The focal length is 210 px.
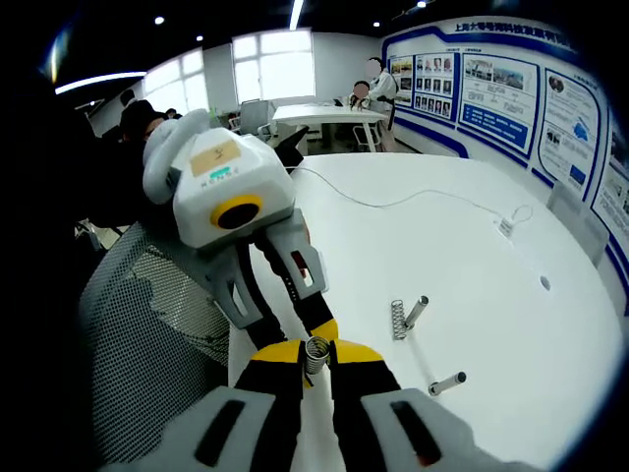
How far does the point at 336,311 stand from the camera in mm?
253

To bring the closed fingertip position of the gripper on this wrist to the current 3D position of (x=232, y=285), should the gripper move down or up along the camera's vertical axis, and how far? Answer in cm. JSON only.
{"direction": "up", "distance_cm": 3.1}

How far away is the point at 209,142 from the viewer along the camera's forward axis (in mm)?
88

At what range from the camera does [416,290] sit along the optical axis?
0.268m

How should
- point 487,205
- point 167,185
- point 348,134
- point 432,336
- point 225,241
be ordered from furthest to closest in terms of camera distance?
1. point 348,134
2. point 487,205
3. point 432,336
4. point 225,241
5. point 167,185

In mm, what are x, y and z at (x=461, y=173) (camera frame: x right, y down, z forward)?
(537, -259, 610)

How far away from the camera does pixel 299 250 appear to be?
14.7cm

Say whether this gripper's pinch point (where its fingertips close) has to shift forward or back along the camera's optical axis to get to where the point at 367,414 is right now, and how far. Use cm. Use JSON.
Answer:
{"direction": "back", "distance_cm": 8.2}

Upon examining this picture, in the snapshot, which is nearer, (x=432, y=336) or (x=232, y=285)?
(x=232, y=285)

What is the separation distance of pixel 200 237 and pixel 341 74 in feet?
16.255

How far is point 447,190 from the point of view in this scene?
49.8 centimetres

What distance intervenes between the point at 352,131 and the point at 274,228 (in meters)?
2.496

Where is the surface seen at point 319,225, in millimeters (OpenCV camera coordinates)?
(3, -32, 388)

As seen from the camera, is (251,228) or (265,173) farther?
(251,228)

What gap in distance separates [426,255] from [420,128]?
11.911 feet

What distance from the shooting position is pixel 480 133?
166.7cm

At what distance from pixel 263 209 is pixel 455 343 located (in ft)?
0.878

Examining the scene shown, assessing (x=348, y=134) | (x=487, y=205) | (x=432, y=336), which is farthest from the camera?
(x=348, y=134)

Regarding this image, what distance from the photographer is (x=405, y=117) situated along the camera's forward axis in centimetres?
319.5

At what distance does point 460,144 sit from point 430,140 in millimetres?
717

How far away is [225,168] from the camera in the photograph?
83mm

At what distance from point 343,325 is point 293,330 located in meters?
0.061

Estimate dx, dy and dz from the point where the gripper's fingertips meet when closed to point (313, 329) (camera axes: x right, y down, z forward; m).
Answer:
(-0.008, 0.000, 0.012)

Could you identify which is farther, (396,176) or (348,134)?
(348,134)

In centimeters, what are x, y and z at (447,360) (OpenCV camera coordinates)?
(15.6, 14.3, 18.4)

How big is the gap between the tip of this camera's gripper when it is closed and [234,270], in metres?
0.076

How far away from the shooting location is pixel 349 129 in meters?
2.274
